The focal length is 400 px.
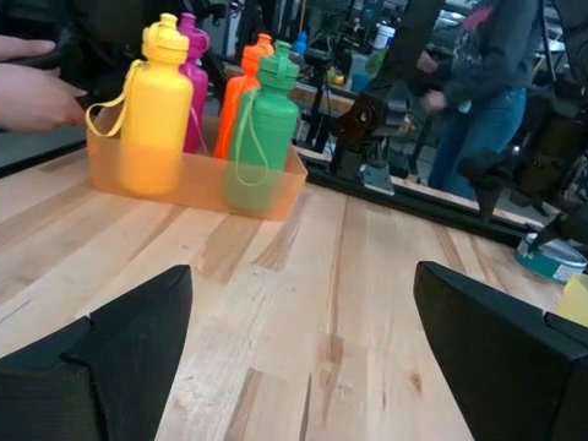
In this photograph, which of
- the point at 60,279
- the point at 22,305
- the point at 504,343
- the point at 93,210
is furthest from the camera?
the point at 93,210

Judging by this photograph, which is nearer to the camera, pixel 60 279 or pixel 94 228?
pixel 60 279

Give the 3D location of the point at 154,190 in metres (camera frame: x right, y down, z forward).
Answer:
(-0.162, -0.035, 0.454)

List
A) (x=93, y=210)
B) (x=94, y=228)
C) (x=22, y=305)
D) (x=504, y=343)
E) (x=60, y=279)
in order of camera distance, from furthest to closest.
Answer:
1. (x=93, y=210)
2. (x=94, y=228)
3. (x=60, y=279)
4. (x=22, y=305)
5. (x=504, y=343)

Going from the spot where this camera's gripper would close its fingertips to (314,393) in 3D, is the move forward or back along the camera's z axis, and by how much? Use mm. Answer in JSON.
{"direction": "forward", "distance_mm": 173}

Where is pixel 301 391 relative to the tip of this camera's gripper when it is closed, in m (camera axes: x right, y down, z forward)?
(0.000, 0.102, 0.170)

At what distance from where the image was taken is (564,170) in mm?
473

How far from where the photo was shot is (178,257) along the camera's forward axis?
378mm

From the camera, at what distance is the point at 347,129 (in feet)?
2.036

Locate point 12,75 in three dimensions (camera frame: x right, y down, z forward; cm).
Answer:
(-27.2, -14.0, 36.6)

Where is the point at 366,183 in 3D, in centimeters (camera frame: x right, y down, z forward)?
(11.9, -6.2, 66.4)

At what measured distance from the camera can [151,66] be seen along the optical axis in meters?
0.415

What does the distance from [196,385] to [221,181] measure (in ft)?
0.837

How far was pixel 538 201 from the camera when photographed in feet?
1.657

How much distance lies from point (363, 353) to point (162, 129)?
31.1 cm

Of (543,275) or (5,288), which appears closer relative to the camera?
(5,288)

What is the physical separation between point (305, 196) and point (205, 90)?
21.0cm

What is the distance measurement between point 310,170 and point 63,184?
367 millimetres

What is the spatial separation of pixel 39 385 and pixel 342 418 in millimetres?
258

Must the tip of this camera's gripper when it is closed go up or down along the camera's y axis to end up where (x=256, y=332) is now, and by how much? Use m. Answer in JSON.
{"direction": "down", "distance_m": 0.072}

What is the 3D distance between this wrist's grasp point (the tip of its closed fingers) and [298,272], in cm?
30.7

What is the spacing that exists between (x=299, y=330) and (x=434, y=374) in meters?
0.117

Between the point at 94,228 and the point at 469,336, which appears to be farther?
the point at 94,228

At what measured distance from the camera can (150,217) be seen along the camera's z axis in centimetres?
42.9

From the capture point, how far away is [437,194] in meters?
0.750

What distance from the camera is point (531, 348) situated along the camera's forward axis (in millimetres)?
67

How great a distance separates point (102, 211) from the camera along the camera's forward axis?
0.412 meters
